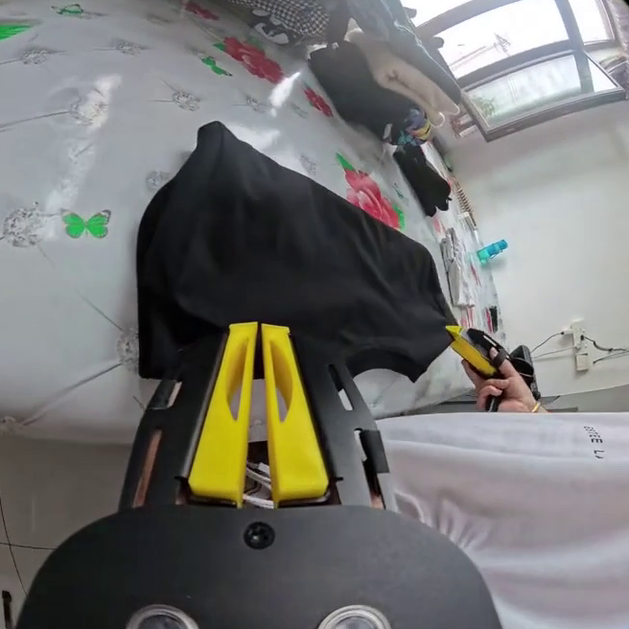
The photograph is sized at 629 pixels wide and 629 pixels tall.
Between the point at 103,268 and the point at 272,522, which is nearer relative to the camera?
the point at 272,522

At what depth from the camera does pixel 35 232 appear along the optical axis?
0.358 feet

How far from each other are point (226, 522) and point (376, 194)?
58.7 cm

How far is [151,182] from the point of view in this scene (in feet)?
0.605

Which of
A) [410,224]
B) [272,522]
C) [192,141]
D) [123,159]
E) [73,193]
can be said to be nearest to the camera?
[272,522]

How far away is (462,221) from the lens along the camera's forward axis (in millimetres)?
1635

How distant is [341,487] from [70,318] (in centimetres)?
17.4

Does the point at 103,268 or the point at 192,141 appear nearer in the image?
the point at 103,268

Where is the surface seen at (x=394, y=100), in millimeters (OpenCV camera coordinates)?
(223, -529, 549)

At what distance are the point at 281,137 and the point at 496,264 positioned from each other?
2033 millimetres

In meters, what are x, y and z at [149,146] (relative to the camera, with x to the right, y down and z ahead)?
(-0.142, -0.157, 0.187)

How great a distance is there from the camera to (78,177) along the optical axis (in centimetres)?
13.6

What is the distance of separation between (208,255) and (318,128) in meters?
0.400

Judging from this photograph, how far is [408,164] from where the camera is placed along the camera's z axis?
75.1 cm

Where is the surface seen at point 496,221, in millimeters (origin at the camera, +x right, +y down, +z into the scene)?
(1408, -705, 1781)

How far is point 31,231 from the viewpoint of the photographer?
10.6cm

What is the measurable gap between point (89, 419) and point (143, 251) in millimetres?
122

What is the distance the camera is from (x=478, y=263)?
1736 millimetres

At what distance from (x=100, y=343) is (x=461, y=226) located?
1.820 metres

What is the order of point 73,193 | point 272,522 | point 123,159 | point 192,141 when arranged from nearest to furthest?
point 272,522, point 73,193, point 123,159, point 192,141

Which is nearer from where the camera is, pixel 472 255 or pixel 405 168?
pixel 405 168

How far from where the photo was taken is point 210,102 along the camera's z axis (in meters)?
0.256

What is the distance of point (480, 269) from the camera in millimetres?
1730
